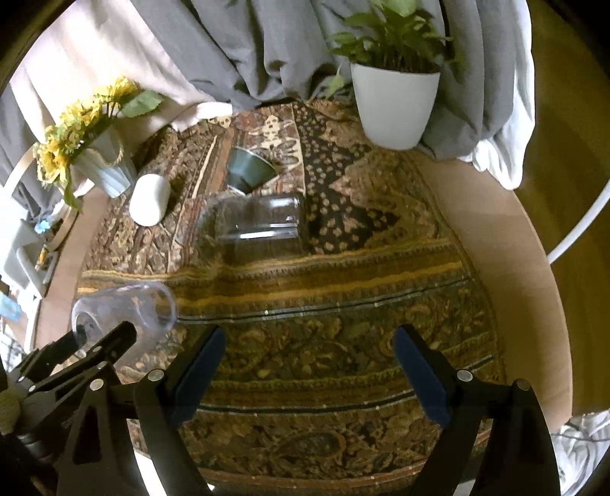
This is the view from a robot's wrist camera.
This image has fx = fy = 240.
Q: Work out how far the spot at pixel x=465, y=347 is from the camera's viewpoint.
(A) 18.9 centimetres
(B) 30.7 centimetres
(C) 7.2 centimetres
(D) 11.6 centimetres
A: A
Q: Which one is closer to the lens, the spot at pixel x=200, y=95 or the spot at pixel x=185, y=227, in this image?
(A) the spot at pixel x=200, y=95
(B) the spot at pixel x=185, y=227
A: B
Q: Could you check if the spot at pixel x=342, y=151 is closer to the camera than 20 centimetres?
(A) No
(B) Yes
A: A
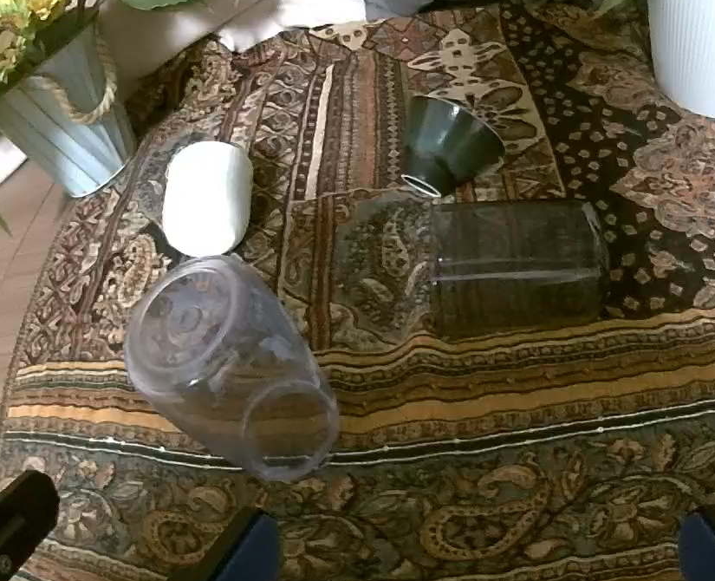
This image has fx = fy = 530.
Q: Work out how far the spot at pixel x=552, y=297 is from the camera's viewpoint.
(A) 26.6 centimetres
(B) 53.2 centimetres
(C) 106.5 centimetres
(D) 213.1 centimetres
A: A
Q: Which one is closer to the lens, the spot at pixel x=163, y=473 or the spot at pixel x=468, y=451, in this image?
(A) the spot at pixel x=468, y=451
(B) the spot at pixel x=163, y=473
A: A
Q: Could you check if the spot at pixel x=227, y=251 is closer to the camera than 68 centimetres?
(A) Yes
(B) No
A: A
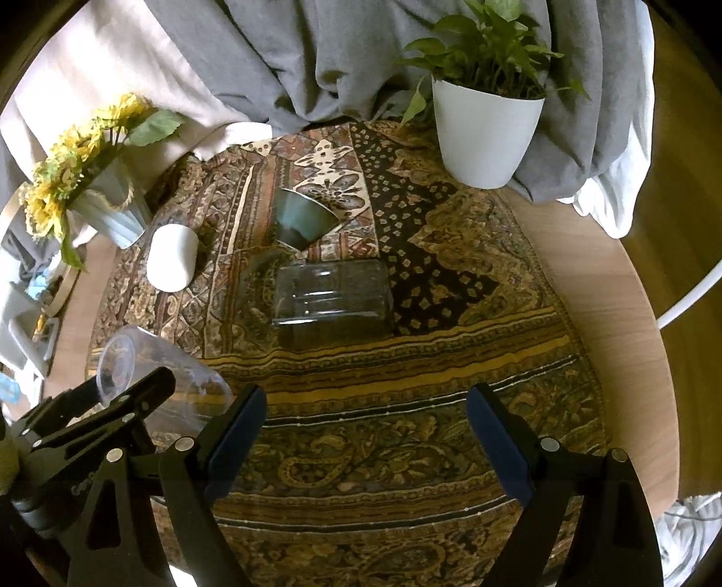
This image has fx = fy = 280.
Q: Work out how far the spot at pixel x=228, y=368 is from the camera's viewpoint.
(A) 119.6 centimetres
(B) 11.4 centimetres
(C) 54.6 centimetres
(D) 24.9 centimetres
A: D
Q: Which one is closer to the lens, the spot at pixel x=139, y=273 or the spot at pixel x=262, y=458, in this image?
(A) the spot at pixel x=262, y=458
(B) the spot at pixel x=139, y=273
A: A
Q: Could you check if the spot at pixel x=501, y=427 is closer to the camera than 4 centimetres?
(A) Yes
(B) No
A: B
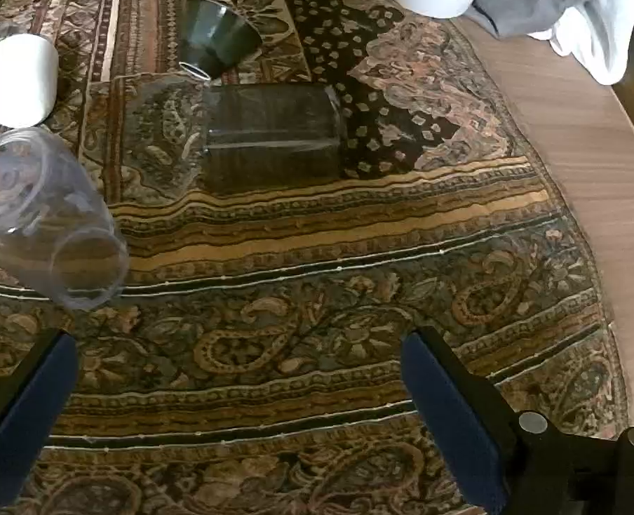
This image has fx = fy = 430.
Q: Work out how far the spot at pixel x=470, y=424 is from the camera's viewpoint.
(A) 4.7 centimetres
(B) 8.2 centimetres
(C) 14.3 centimetres
A: B
Q: Which one is closer to the lens, the spot at pixel x=571, y=3 or the spot at pixel x=240, y=94, in this image?
(A) the spot at pixel x=571, y=3
(B) the spot at pixel x=240, y=94
A: B
Q: Could you check if the spot at pixel x=353, y=487 is closer to the camera than 40 centimetres?
(A) Yes
(B) No
A: A
